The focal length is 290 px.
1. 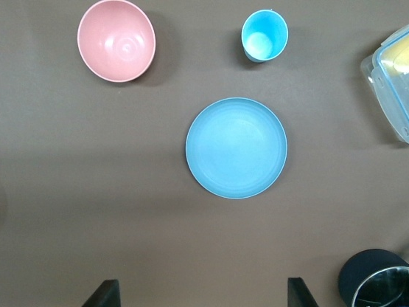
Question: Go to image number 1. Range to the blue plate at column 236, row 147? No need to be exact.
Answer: ~23 inches

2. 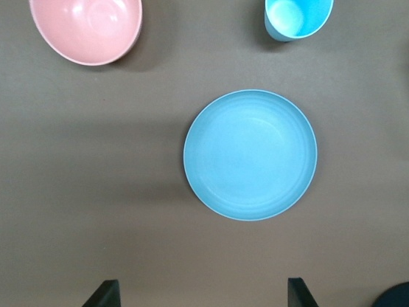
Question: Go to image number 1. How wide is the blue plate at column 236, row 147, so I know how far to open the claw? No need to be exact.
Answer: ~8 inches

